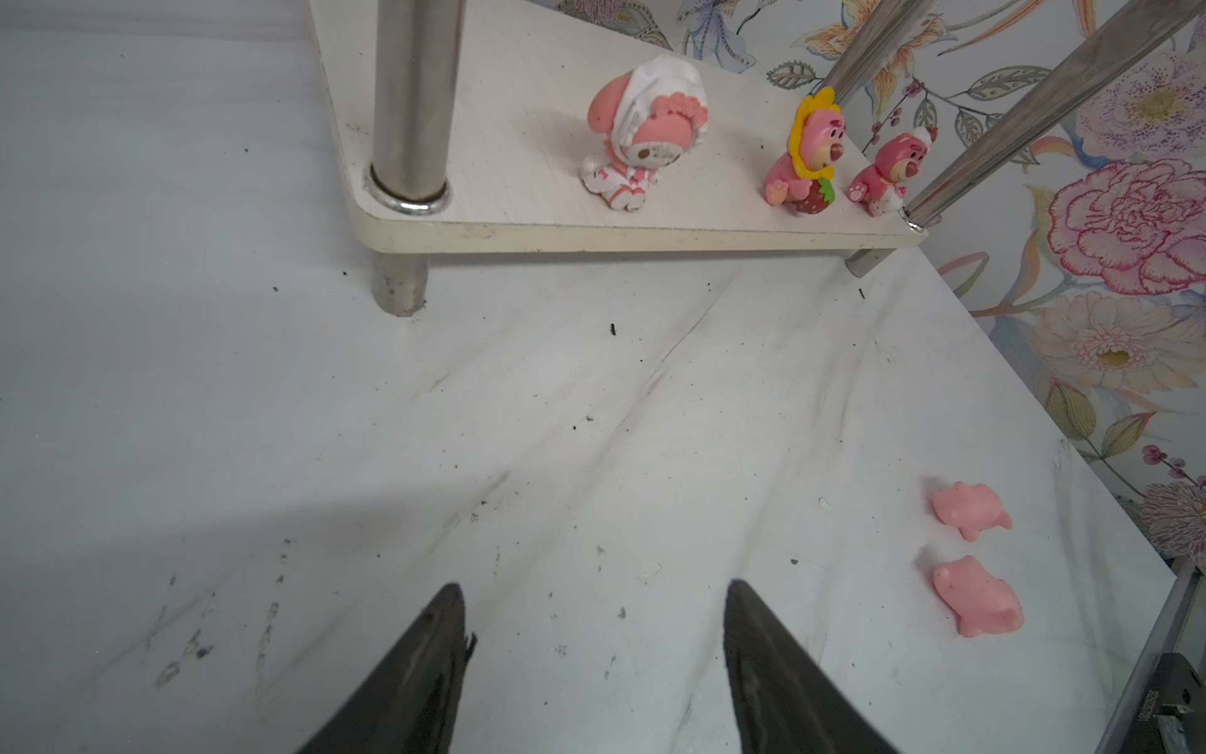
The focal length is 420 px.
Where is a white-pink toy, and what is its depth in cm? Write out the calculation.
Pixel: (647, 114)
Edges: (600, 90), (675, 160)
Size in the image = √((675 − 600)² + (160 − 90)²) = 103 px
True size ≈ 4.2 cm
Depth = focal length × true size / size in the image = 420 × 4.2 / 103 = 17.1 cm
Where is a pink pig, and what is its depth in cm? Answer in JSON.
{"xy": [986, 606], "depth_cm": 25.0}
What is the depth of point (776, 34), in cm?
64.3
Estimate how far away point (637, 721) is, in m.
0.166
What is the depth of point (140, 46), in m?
0.221
